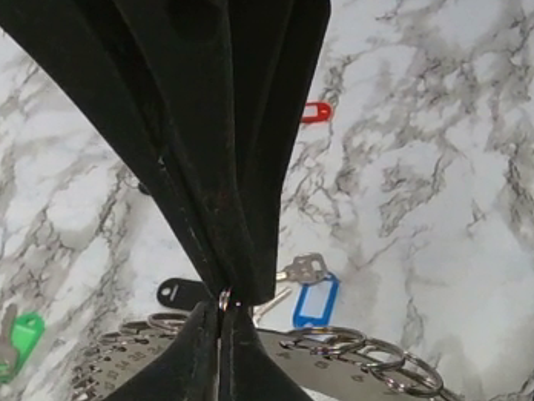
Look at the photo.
**Question:** If the blue tag located at (313, 308) and the black oval-tagged key located at (177, 292) swapped places, which one would move leftward in the picture, the blue tag located at (313, 308) or the black oval-tagged key located at (177, 292)?
**Answer:** The blue tag

**Question:** The gripper is over the black oval-tagged key located at (177, 292) and must go to the blue tag located at (313, 308). Which way across the image should it move, left or right?
**Answer:** Right

